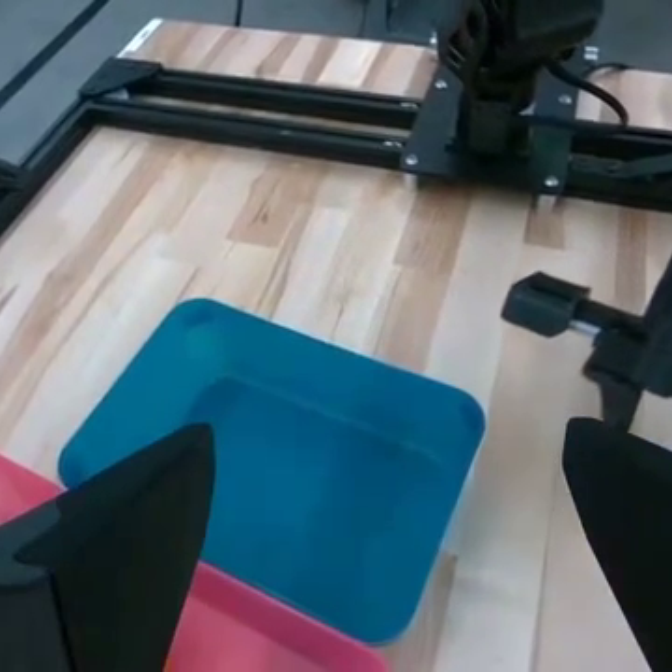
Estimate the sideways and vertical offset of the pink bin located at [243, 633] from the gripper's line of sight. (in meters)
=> left: 0.055 meters, down: 0.190 meters
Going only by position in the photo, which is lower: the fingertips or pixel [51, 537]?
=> pixel [51, 537]
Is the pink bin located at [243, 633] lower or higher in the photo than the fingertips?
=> lower
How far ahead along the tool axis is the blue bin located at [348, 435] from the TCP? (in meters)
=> approx. 0.230 meters
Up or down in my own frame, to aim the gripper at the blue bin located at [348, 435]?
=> down
